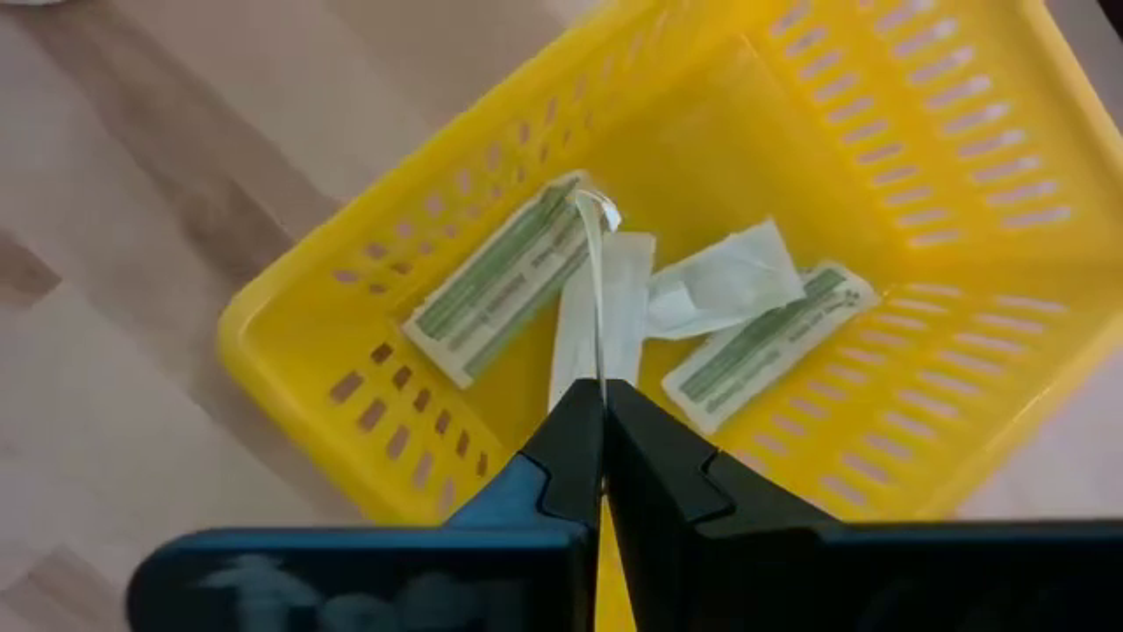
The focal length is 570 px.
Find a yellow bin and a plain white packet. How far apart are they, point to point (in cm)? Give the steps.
Yellow bin: pixel (895, 123), depth ≈ 14.0 cm
Plain white packet: pixel (734, 280), depth ≈ 14.9 cm
Gap in the image plane ≈ 5.3 cm
Depth gap = 14.9 - 14.0 = 0.9 cm
Distance = √(gap in the image plane² + depth gap²) = √(5.3² + 0.9²) = 5.4 cm
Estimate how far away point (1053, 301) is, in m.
0.127
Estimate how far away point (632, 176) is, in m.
0.150
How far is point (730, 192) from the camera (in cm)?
15.5
